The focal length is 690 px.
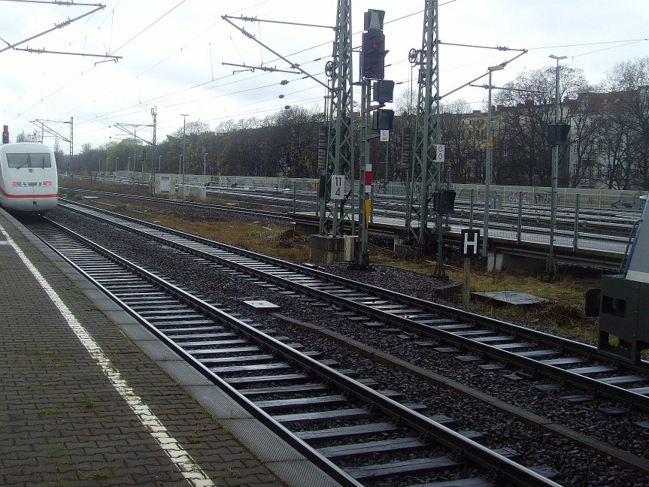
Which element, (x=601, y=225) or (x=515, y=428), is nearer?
(x=515, y=428)

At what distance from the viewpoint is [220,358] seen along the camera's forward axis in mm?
8304

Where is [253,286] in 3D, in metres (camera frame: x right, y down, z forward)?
(-1.40, 0.85, 13.68)

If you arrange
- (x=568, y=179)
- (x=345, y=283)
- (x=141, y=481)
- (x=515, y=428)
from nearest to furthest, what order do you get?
(x=141, y=481)
(x=515, y=428)
(x=345, y=283)
(x=568, y=179)

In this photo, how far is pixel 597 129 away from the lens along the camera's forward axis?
152 feet

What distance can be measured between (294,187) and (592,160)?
25.9 meters

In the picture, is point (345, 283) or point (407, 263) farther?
point (407, 263)

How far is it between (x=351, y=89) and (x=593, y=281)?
769 centimetres

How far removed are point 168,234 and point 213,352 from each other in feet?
54.7

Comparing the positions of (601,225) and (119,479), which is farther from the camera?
(601,225)

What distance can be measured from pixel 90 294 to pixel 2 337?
354cm

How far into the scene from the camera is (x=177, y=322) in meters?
10.2

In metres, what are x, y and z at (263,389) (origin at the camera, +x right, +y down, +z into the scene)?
(-0.61, 1.47, 7.00)

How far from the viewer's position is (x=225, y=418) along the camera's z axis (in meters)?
5.68

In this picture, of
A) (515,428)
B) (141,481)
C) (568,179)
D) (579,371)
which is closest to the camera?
(141,481)

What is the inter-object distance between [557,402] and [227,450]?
11.4 feet

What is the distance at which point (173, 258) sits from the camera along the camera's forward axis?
18046 mm

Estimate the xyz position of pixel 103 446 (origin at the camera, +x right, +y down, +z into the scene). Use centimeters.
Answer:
(-154, 141, 481)

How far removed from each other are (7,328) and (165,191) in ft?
152

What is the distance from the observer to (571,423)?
626cm

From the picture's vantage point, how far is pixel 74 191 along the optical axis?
63035mm

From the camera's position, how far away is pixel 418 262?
20.1 meters

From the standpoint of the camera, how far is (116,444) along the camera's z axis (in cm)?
486
